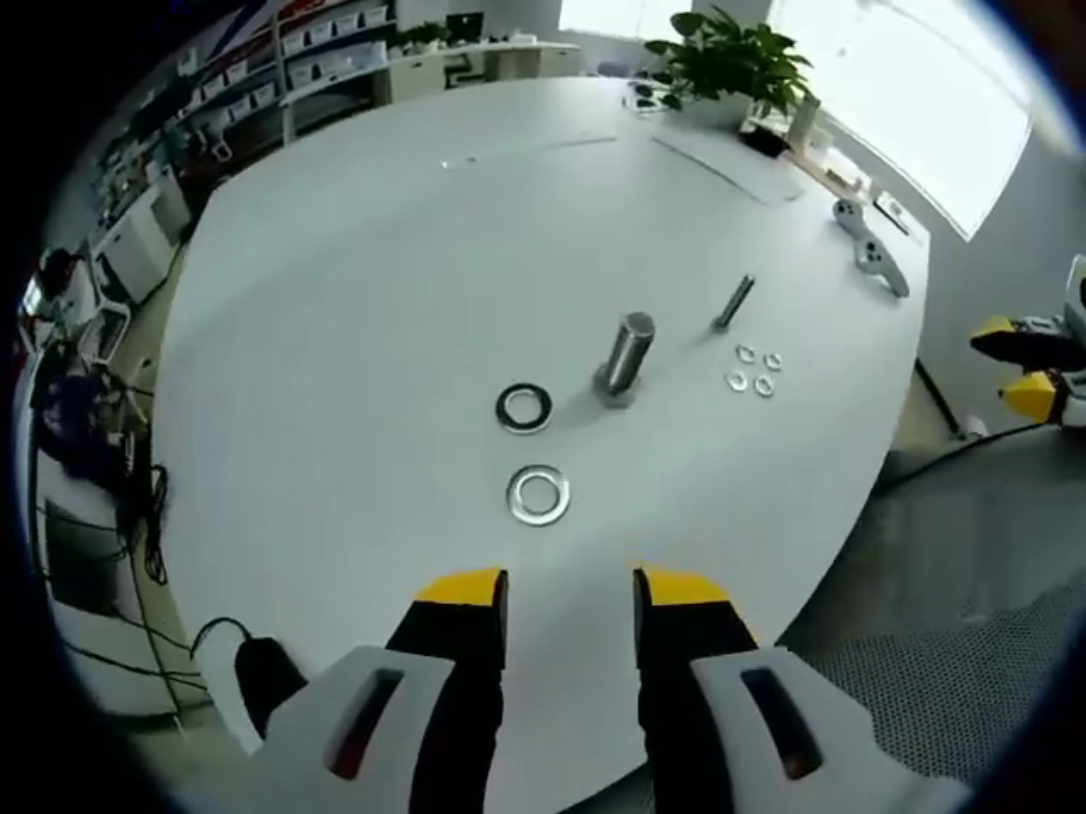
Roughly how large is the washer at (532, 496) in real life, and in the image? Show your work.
True size: about 3.6 cm
Endpoints: (506, 496), (569, 496)
Size in the image = 569 - 506 = 63 px
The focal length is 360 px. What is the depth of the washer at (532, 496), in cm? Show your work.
Distance = focal length * true size / size in the image = 360 * 3.6 / 63 = 20.6 cm
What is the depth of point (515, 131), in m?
0.454
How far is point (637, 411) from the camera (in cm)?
23.4
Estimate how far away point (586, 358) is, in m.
0.249
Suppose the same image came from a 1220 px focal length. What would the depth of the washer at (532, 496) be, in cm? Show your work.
Distance = focal length * true size / size in the image = 1220 * 3.6 / 63 = 69.7 cm
